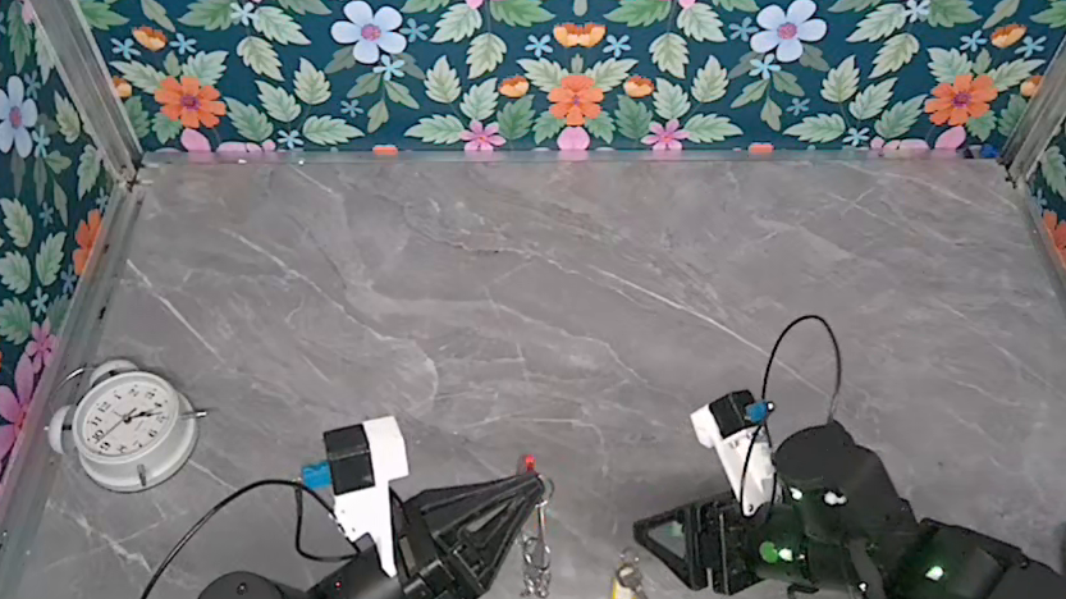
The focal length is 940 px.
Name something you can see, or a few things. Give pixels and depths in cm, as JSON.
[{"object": "white round alarm clock", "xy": [128, 425], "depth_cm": 94.5}]
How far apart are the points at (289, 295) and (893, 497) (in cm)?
71.5
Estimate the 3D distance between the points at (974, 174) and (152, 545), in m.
1.065
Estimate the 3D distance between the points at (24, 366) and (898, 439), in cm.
96.0
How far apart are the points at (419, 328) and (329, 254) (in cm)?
16.2
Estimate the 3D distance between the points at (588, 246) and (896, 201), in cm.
40.3
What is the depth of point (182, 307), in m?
1.085
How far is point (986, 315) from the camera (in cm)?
108.4
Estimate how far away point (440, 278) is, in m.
1.120
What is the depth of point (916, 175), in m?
1.223
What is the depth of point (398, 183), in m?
1.207
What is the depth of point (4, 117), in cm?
101.7
